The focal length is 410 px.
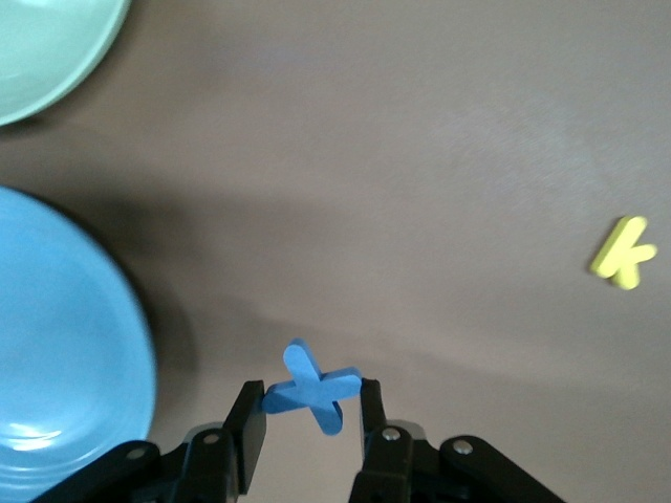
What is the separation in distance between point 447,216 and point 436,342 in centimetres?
7.1

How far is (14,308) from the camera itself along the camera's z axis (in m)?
0.236

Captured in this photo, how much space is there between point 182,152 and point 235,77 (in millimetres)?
49

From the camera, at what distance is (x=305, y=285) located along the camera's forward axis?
0.228 meters

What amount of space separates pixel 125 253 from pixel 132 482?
15.8cm

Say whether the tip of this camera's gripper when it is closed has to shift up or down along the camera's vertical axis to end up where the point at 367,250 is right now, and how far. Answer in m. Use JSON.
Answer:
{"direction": "up", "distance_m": 0.061}

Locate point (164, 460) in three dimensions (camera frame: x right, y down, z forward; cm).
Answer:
(-4.8, 5.8, 11.2)

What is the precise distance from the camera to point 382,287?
0.225 metres

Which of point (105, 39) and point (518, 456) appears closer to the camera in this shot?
point (105, 39)

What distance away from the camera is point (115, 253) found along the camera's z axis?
0.754 ft

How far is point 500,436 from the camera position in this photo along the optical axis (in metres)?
0.236

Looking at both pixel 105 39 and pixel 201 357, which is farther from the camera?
pixel 201 357

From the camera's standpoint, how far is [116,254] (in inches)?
9.05

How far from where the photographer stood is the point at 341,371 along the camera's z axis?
0.150 meters

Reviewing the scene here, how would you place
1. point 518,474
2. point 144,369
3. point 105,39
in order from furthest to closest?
1. point 144,369
2. point 105,39
3. point 518,474

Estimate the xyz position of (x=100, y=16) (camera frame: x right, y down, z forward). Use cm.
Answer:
(-11.9, -11.9, 20.2)

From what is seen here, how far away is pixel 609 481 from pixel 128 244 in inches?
12.26

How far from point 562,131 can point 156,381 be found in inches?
10.50

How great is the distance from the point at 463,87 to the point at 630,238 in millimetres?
115

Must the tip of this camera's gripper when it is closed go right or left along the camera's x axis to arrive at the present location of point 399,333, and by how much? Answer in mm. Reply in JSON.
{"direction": "right", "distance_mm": 46}

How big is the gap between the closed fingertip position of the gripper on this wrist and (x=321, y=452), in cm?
10.1

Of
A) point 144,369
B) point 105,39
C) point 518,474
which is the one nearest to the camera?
point 518,474

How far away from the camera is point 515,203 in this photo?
214 millimetres

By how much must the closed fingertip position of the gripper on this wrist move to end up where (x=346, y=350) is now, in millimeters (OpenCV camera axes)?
(16, -4, 69)

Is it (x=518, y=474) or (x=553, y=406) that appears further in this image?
(x=553, y=406)

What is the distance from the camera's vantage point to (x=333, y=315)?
230mm

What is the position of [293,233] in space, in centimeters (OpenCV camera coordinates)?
(-2.5, -1.1, 22.3)
